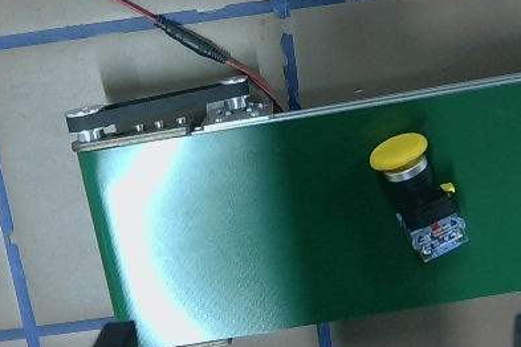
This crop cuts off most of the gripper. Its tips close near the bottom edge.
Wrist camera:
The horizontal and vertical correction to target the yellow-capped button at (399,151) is 7 cm right and 0 cm up.
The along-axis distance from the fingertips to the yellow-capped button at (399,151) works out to 24 cm.
